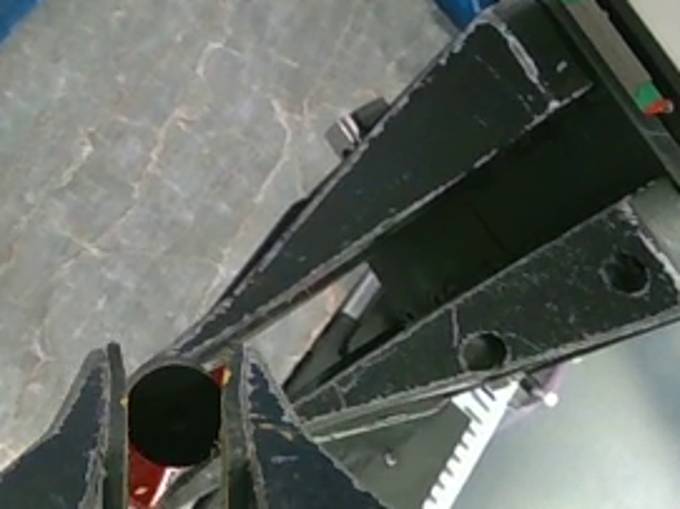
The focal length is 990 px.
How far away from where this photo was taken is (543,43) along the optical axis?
0.176 metres

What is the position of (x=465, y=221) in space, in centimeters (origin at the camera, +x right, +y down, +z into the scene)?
(2.6, -0.7, 21.6)

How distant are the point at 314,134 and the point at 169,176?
4.47 inches

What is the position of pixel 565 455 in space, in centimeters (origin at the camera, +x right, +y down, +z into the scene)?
(14.9, 13.5, 68.9)

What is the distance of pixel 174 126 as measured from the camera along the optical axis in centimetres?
60.0

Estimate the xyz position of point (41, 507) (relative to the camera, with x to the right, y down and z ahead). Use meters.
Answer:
(-0.027, 0.023, 0.085)

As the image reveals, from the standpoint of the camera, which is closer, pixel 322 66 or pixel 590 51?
pixel 590 51

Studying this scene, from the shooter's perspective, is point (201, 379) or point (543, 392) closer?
point (201, 379)

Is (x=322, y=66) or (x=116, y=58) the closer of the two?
(x=116, y=58)

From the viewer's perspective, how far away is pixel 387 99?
2.287ft

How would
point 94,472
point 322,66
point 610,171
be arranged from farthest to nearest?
point 322,66 > point 610,171 > point 94,472

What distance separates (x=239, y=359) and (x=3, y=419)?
40.0 centimetres

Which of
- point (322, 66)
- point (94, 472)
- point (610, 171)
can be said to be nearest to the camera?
point (94, 472)

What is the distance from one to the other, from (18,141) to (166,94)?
10.3 cm

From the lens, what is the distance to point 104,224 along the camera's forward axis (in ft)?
1.829

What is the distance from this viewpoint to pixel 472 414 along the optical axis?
65.6 centimetres

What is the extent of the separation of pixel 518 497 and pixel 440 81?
20.38 inches

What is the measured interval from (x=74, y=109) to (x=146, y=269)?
0.105 m

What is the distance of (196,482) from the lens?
0.212 metres

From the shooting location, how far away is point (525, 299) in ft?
0.617

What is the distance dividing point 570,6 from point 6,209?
415 millimetres

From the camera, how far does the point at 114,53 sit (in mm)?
592

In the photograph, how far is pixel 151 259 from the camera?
56.8cm
